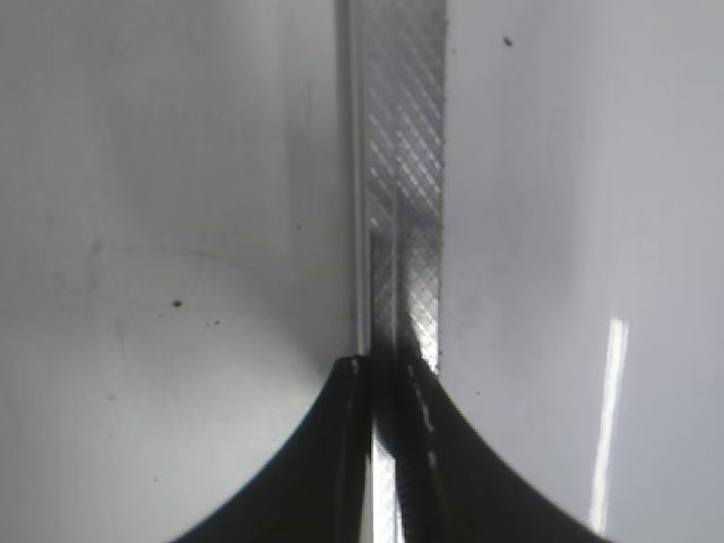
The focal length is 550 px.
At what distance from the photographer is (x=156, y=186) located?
0.371 ft

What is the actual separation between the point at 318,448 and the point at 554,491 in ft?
0.317

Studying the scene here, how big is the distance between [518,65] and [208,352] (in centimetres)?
9.2

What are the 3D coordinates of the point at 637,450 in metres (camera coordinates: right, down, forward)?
(0.075, 0.054, 0.153)

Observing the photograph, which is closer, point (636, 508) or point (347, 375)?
point (347, 375)

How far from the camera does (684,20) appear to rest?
0.404 feet

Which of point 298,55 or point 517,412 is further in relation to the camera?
point 517,412

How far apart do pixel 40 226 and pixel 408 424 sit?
81 mm

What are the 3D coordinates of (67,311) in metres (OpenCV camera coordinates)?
(-0.062, 0.012, 0.117)

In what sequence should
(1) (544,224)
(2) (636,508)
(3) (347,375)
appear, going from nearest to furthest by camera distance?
(3) (347,375) < (1) (544,224) < (2) (636,508)

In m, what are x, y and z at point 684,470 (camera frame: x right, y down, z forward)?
(0.091, 0.061, 0.158)

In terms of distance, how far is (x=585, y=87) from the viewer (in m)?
0.123

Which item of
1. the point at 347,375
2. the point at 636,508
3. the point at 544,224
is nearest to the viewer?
the point at 347,375

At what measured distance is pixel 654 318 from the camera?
0.467 feet

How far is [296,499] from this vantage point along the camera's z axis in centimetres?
7.0

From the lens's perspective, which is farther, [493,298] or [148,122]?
[493,298]

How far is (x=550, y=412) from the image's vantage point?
0.472ft

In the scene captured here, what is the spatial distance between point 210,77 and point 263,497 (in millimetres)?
78

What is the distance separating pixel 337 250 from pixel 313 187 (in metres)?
0.015

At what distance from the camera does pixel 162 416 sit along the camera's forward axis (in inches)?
5.03

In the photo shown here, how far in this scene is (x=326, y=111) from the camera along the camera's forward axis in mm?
115

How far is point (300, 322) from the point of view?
128 millimetres
